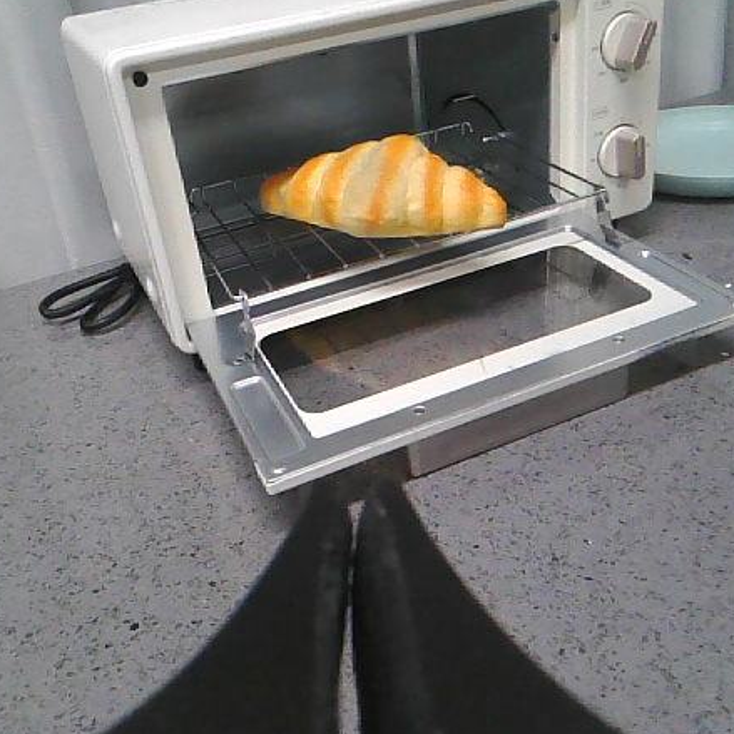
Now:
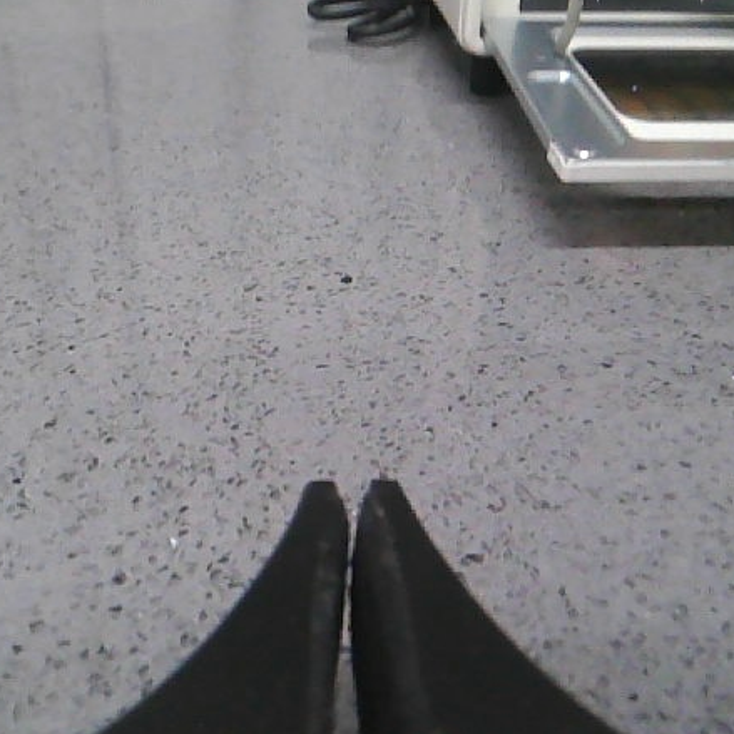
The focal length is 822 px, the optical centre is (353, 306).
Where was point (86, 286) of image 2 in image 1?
out of view
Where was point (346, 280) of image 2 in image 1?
[134, 625]
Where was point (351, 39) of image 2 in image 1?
[85, 331]
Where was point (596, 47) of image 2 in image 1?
[276, 331]
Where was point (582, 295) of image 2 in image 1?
hidden
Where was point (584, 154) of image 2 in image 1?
[279, 471]
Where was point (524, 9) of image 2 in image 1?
[216, 307]
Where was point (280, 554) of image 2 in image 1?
on the gripper
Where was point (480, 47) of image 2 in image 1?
[191, 348]
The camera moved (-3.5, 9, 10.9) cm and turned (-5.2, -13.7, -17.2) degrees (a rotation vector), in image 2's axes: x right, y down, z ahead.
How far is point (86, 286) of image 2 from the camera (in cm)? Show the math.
Same point in image 1: out of view, so can't triangulate
Depth ≈ 26.0 cm
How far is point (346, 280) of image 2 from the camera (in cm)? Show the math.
Same point in image 1: (134, 625)
Lens distortion: small
Corrected for the turn = (134, 625) rotated by (5.2, 13.7, 17.2) degrees = (269, 486)
Shift in y = 486 - 280 = 206 px
Pixels from centre = 486 - 306 = 180 px
Depth = (focal length × move down - pixels from centre × move ahead) / shift = (822 × 9 - 180 × 10.9) / 206 = (7398 - 1962) / 206 = 5436 / 206 = 26.4 cm
